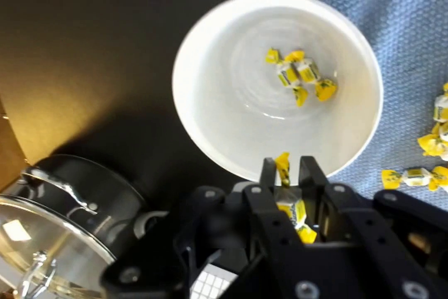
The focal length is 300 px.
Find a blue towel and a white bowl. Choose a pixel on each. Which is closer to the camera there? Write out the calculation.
Blue towel: pixel (406, 54), depth ≈ 25.5 cm
White bowl: pixel (232, 137), depth ≈ 29.6 cm
Compare the depths: 25.5 < 29.6
Answer: blue towel
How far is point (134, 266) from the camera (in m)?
0.09
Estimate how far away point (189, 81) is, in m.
0.24
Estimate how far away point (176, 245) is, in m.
0.09
